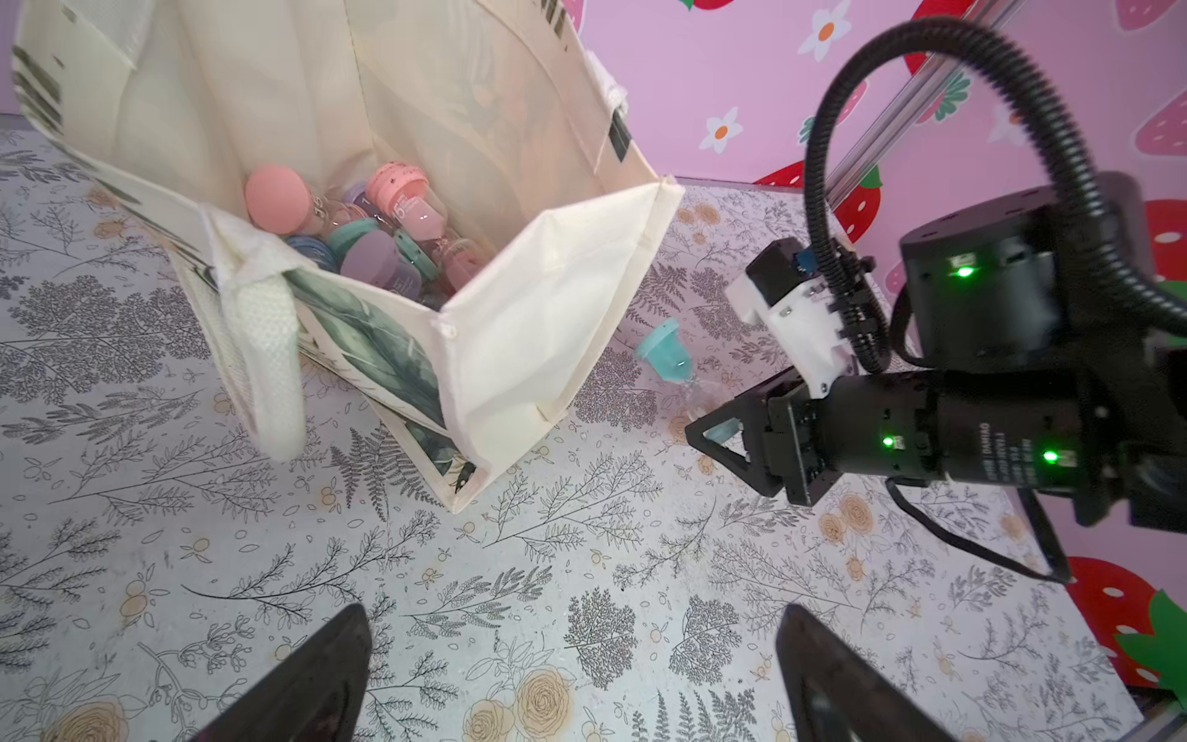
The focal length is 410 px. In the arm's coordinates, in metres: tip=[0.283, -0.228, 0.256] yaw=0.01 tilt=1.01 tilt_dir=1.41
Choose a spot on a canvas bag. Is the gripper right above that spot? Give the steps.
Canvas bag: at (179, 94)
Going straight down, the gripper lands at: (488, 631)
Error right in the image ≈ -0.179 m
Error up in the image ≈ 0.202 m
Image right, in the arm's axes = (cos(yaw), sin(yaw)) = (cos(0.01), sin(0.01)) = (1.000, 0.010)
Image up, in the arm's axes = (-sin(yaw), cos(yaw)) = (-0.010, 1.000)
Move = error right × image right + error up × image up = -0.179 × (1.000, 0.010) + 0.202 × (-0.010, 1.000) = (-0.181, 0.200) m
Goal = tip + move = (0.283, -0.228) + (-0.181, 0.200) = (0.102, -0.028) m
Distance to move = √((-0.181)² + 0.200²) = 0.270 m
Lined up (within 0.02 m)? 0.270 ≥ 0.02, so no
